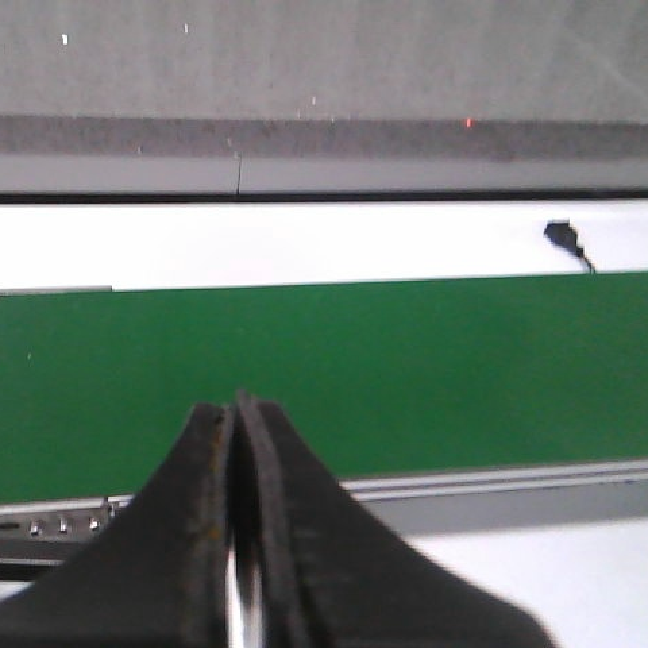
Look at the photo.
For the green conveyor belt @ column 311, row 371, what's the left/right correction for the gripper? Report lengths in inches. right: 2.0 inches
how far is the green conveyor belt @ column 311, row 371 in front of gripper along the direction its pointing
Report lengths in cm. 25.8 centimeters
